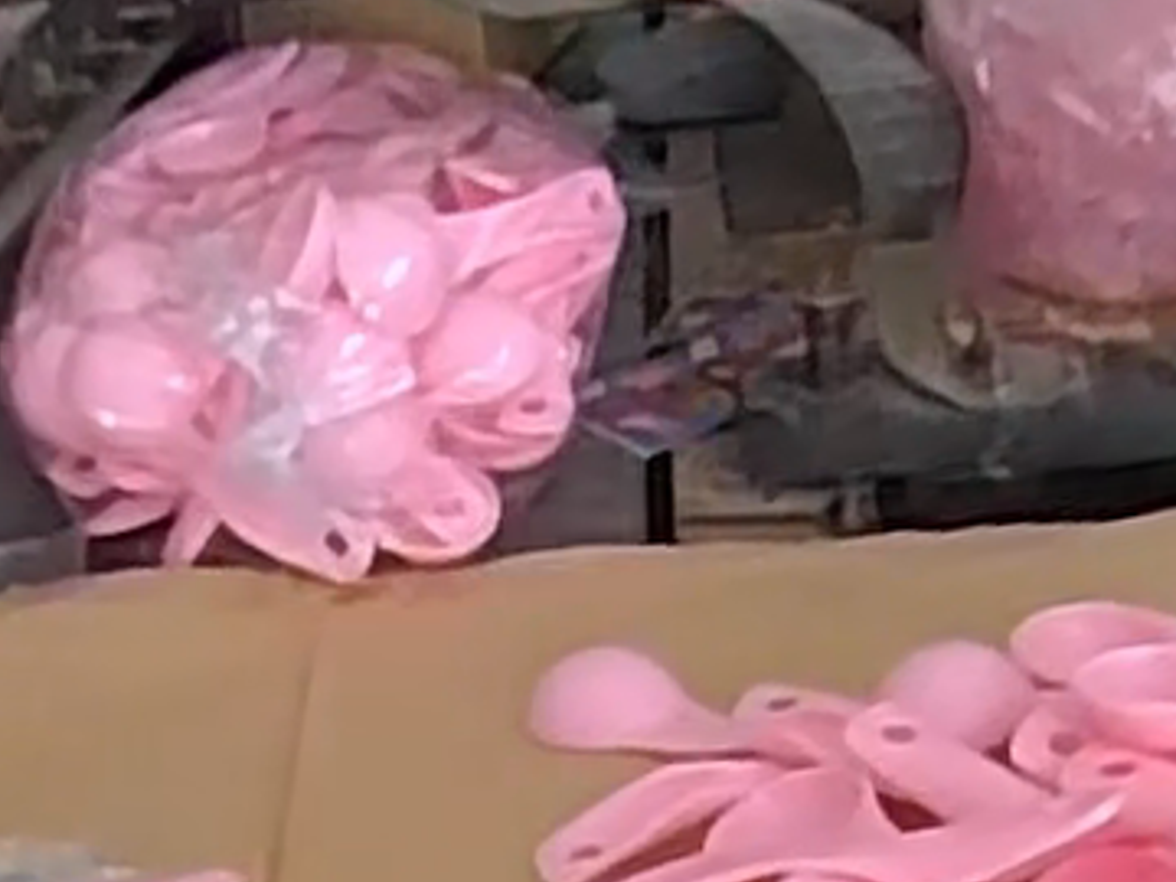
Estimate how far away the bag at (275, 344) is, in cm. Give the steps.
Edges: (7, 321), (600, 317)
Physical size ≈ 18.0 cm
Apparent size = √((600 − 7)² + (321 − 317)²) = 593 px
Focal length ≈ 2250 px
Depth = focal length × physical size / apparent size = 2250 × 18.0 / 593 = 68.3 cm
